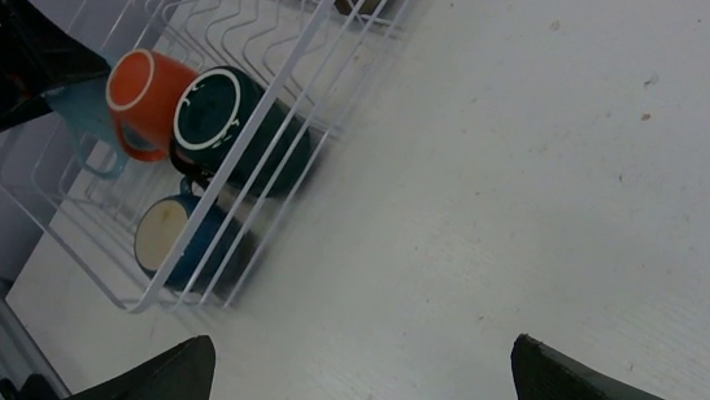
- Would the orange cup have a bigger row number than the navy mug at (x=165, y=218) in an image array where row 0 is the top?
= no
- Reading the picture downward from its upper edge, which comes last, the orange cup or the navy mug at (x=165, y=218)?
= the navy mug
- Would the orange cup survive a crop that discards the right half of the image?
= yes
